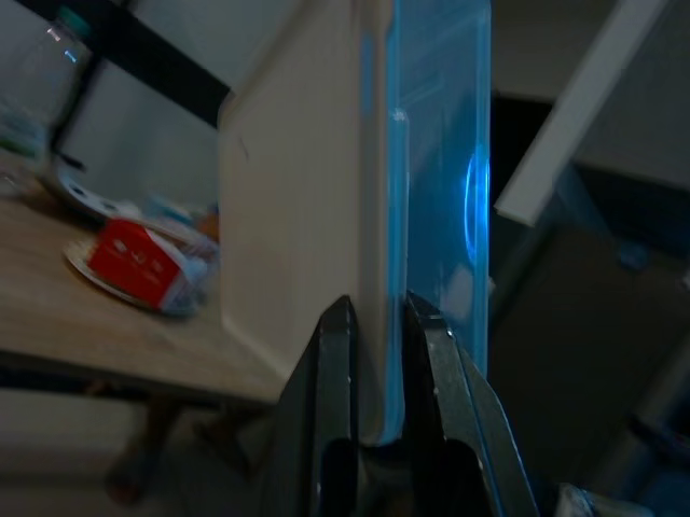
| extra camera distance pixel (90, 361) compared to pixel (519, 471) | 0.337 m |
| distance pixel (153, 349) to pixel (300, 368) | 0.475 m |
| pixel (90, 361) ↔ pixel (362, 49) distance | 0.414 m |
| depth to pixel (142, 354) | 0.471 m |
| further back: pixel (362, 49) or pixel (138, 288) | pixel (138, 288) |
